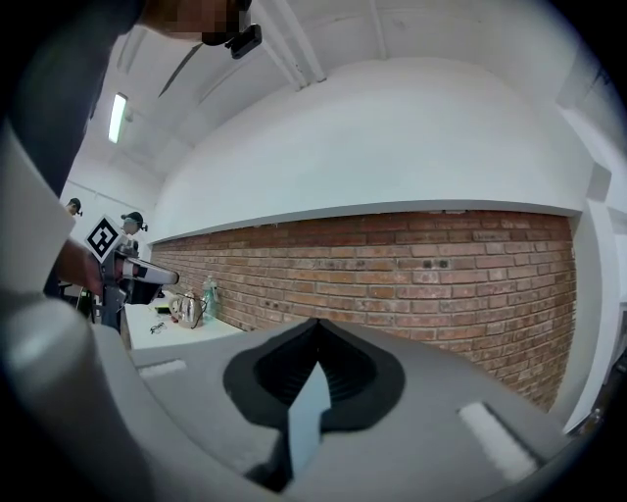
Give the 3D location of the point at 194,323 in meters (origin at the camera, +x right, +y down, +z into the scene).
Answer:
(-0.708, 0.438, 0.661)

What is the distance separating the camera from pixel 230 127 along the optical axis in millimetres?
1302

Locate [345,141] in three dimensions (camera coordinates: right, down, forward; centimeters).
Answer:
(13.9, -52.0, 63.6)

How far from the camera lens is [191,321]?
0.65m

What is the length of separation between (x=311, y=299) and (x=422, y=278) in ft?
1.63

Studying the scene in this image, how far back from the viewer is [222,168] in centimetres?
106.9

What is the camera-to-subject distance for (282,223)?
0.84 metres

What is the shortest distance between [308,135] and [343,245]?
2.185 feet

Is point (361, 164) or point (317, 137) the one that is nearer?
point (361, 164)

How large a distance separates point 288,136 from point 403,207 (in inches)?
31.76

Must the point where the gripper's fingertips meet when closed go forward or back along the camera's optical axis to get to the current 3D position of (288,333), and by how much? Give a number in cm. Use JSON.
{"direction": "back", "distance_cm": 2.1}

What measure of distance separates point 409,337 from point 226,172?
1555 mm

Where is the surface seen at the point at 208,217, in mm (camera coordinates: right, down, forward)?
(-829, -231, 975)

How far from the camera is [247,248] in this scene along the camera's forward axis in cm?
91.1

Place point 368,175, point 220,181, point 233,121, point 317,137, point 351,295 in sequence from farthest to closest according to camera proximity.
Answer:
point 233,121, point 220,181, point 317,137, point 351,295, point 368,175

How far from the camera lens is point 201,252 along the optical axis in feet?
3.77

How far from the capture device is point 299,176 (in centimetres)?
69.2

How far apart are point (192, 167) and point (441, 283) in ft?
8.91

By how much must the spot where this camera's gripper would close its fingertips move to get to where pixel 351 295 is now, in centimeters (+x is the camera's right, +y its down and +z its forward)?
(15.5, 15.5, 50.9)

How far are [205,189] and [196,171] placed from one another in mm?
650

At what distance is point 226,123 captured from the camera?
1.44 m

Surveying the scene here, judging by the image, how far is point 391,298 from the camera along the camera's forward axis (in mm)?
552

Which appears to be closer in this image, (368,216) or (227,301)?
(368,216)

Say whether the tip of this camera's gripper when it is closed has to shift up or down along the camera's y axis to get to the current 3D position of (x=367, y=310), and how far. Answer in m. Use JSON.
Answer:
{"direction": "down", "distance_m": 0.209}

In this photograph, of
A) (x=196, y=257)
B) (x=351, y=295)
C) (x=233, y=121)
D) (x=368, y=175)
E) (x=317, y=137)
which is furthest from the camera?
(x=233, y=121)

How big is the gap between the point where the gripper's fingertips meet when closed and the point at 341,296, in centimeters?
56.1

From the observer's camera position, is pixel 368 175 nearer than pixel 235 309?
Yes
